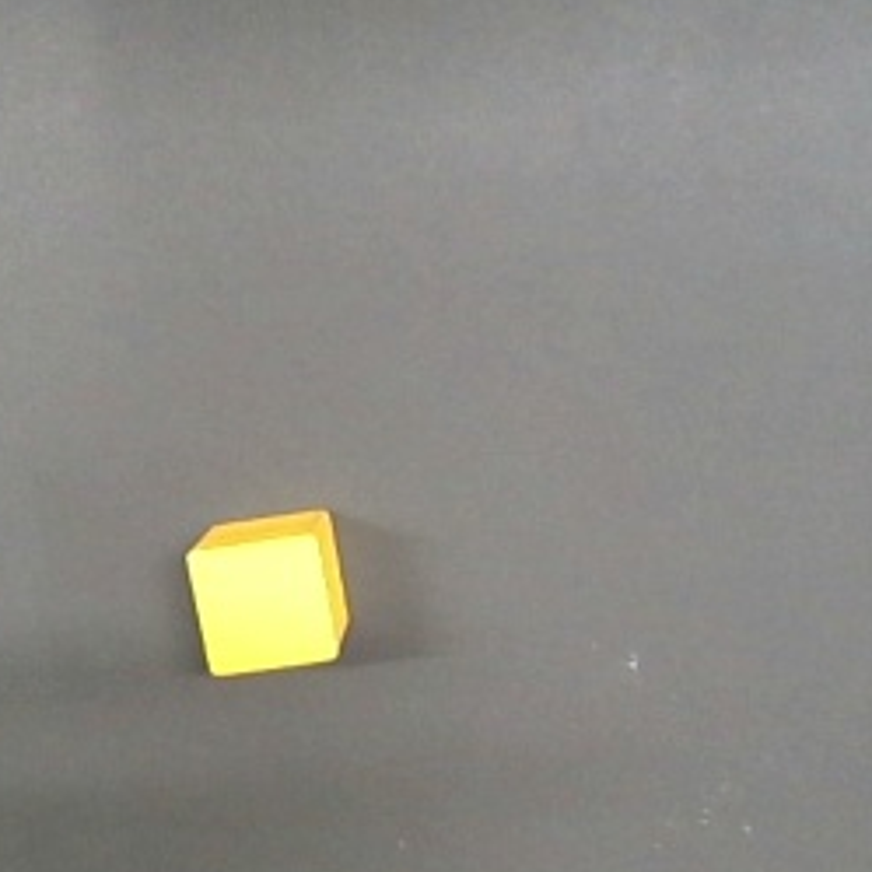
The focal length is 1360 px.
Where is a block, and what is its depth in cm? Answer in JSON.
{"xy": [264, 572], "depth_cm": 50.8}
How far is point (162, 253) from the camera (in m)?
0.537
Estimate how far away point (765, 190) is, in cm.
51.4
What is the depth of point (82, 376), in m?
0.550
